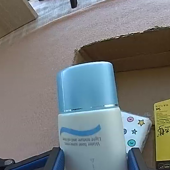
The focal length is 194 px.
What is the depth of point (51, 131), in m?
0.285
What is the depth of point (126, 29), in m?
0.298
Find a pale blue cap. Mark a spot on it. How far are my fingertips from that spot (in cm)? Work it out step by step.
Where the fingertips would meet: pixel (96, 156), depth ≈ 12.9 cm
Pale blue cap: pixel (87, 87), depth ≈ 11.9 cm
Ahead = object depth - fingertip depth = 11.9 - 12.9 = -1.0 cm
Right of the fingertips ≈ -0.6 cm
Down from the fingertips ≈ -4.6 cm
Total distance = sqrt(ahead^2 + right^2 + down^2) = sqrt((-1.0)^2 + (-0.6)^2 + (-4.6)^2) = 4.7 cm
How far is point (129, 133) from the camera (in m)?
0.197
